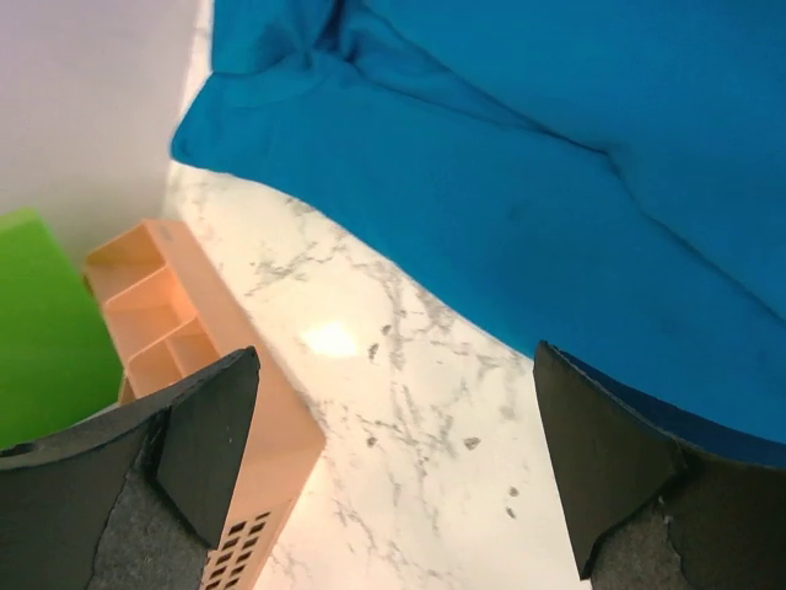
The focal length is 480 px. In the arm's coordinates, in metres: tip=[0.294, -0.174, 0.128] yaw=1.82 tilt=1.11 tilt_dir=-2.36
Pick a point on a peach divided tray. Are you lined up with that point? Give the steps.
Peach divided tray: pixel (145, 306)
Where the gripper would land, going straight down: (564, 336)
Gap right in the image ~ -0.411 m
Gap up in the image ~ 0.013 m
Image right, in the arm's axes = (cos(yaw), sin(yaw)) = (cos(1.82), sin(1.82)) = (-0.247, 0.969)
Image up, in the arm's axes = (-sin(yaw), cos(yaw)) = (-0.969, -0.247)
Move = gap right * image right + gap up * image up = -0.411 * (-0.247, 0.969) + 0.013 * (-0.969, -0.247) = (0.089, -0.401) m
Target = tip + move = (0.294, -0.174) + (0.089, -0.401) = (0.383, -0.575) m
Length of the move = sqrt(0.089**2 + (-0.401)**2) = 0.411 m
Lined up (within 0.02 m)? 0.411 >= 0.02, so no
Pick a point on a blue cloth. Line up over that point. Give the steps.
Blue cloth: pixel (566, 162)
Where the gripper would land, going straight down: (564, 336)
Gap right in the image ~ 0.004 m
Gap up in the image ~ 0.081 m
Image right, in the arm's axes = (cos(yaw), sin(yaw)) = (cos(1.82), sin(1.82)) = (-0.247, 0.969)
Image up, in the arm's axes = (-sin(yaw), cos(yaw)) = (-0.969, -0.247)
Move = gap right * image right + gap up * image up = 0.004 * (-0.247, 0.969) + 0.081 * (-0.969, -0.247) = (-0.079, -0.016) m
Target = tip + move = (0.294, -0.174) + (-0.079, -0.016) = (0.215, -0.190) m
Length of the move = sqrt((-0.079)**2 + (-0.016)**2) = 0.081 m
Lined up before the move (within 0.02 m)? 0.081 >= 0.02, so no
